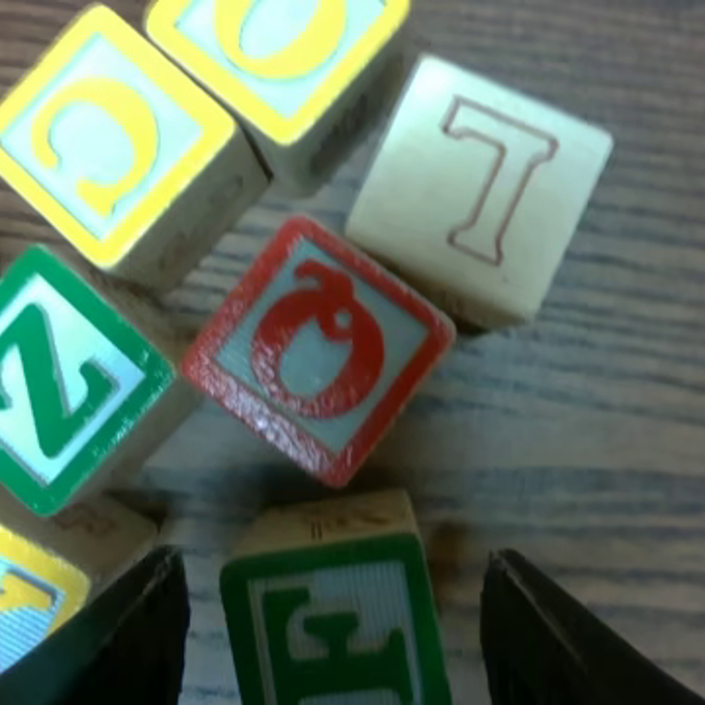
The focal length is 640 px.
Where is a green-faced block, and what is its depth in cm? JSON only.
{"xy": [326, 590], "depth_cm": 8.9}
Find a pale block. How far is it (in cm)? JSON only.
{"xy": [486, 167], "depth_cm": 8.9}
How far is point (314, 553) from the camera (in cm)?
9.0
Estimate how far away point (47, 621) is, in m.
0.092
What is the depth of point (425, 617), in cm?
8.9
